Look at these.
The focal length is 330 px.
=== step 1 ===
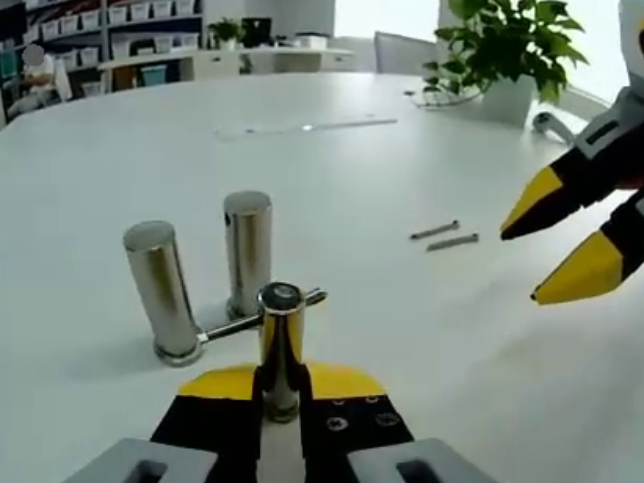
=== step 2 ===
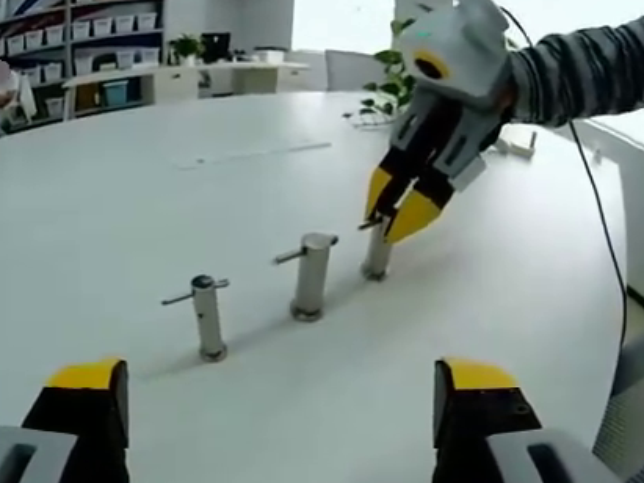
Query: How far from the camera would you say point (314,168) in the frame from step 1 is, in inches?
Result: The distance between the lens and point (314,168) in the frame from step 1 is 12.9 inches.
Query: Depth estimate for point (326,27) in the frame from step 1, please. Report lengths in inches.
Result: Point (326,27) in the frame from step 1 sits 151.4 inches from the camera.
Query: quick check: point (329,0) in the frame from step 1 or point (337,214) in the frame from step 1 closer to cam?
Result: Of point (337,214) in the frame from step 1 and point (329,0) in the frame from step 1, the one nearer the lens is point (337,214) in the frame from step 1.
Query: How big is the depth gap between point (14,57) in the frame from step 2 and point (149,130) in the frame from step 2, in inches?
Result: The depth of point (14,57) in the frame from step 2 exceeds that of point (149,130) in the frame from step 2 by 76.0 inches.
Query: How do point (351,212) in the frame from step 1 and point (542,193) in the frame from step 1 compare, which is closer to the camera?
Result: Between point (351,212) in the frame from step 1 and point (542,193) in the frame from step 1, the one closer to the camera is point (542,193) in the frame from step 1.
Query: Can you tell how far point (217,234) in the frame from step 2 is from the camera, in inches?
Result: Point (217,234) in the frame from step 2 is at a depth of 12.7 inches.
